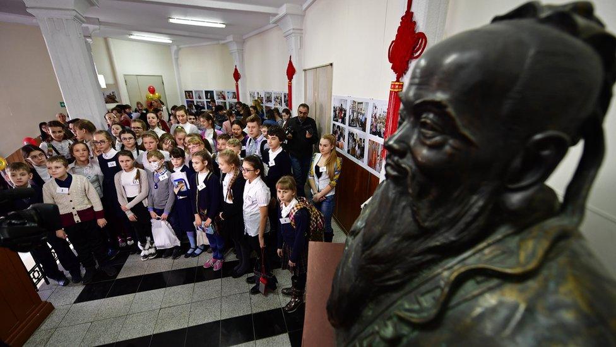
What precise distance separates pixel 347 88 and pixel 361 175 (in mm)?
1201

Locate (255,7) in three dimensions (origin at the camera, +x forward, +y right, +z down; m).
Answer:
(4.91, -1.02, -3.26)

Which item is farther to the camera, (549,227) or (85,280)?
(85,280)

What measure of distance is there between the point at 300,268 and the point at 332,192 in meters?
1.14

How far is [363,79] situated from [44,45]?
350 inches

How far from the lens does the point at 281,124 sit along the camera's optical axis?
5262 millimetres

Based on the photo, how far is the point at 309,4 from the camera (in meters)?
4.49

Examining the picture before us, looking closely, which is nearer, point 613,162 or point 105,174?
point 613,162

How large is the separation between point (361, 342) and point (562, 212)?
608 mm

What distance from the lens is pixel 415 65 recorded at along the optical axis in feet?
1.98

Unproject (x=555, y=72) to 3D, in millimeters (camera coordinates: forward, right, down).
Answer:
(461, 457, -186)

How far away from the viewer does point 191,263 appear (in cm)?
318

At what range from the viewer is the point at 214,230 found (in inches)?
114

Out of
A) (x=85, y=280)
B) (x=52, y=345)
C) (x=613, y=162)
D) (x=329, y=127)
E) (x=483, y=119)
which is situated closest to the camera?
(x=483, y=119)

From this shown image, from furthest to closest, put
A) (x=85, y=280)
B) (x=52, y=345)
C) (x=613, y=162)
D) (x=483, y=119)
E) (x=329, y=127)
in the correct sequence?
(x=329, y=127)
(x=85, y=280)
(x=52, y=345)
(x=613, y=162)
(x=483, y=119)

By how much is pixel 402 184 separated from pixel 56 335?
329 centimetres

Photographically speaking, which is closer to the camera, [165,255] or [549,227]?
[549,227]

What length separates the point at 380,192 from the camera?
88 centimetres

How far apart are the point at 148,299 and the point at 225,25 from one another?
22.4 feet

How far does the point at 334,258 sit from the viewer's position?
1.49 meters

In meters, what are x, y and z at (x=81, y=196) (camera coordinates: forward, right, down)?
(2.66, -2.40, 0.25)

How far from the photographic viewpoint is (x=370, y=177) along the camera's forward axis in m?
2.99

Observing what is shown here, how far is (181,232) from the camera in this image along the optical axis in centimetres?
345
